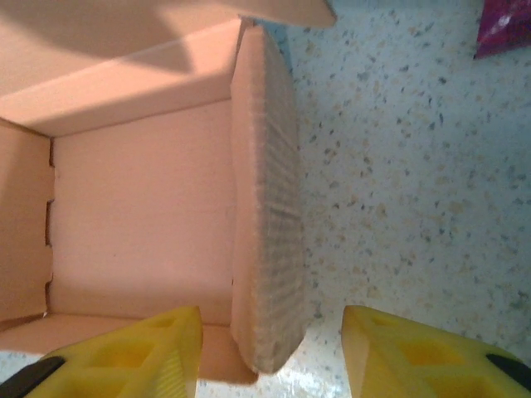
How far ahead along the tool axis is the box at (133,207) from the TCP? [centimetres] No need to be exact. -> 7 cm
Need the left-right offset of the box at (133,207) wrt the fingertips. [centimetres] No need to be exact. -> left by 7 cm
